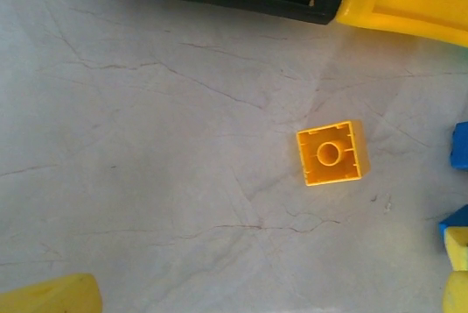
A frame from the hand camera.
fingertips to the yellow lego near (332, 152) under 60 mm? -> Nope.
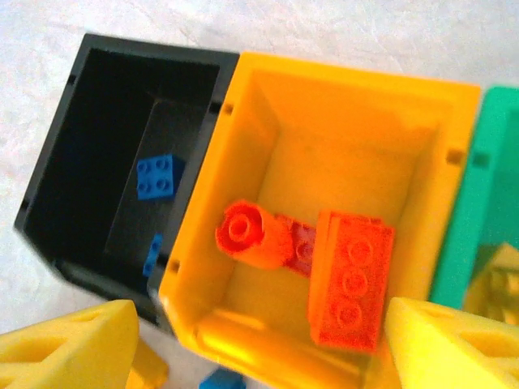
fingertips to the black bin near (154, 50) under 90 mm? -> Nope.
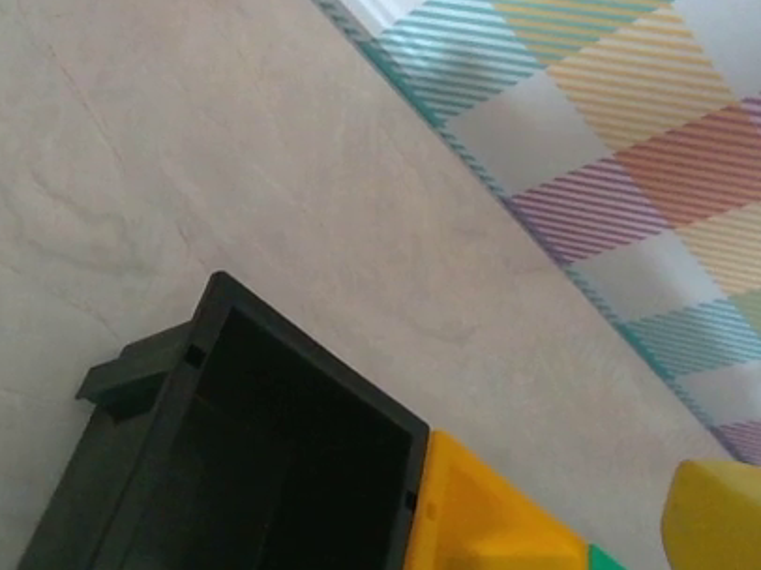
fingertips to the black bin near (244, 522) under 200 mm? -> Nope.
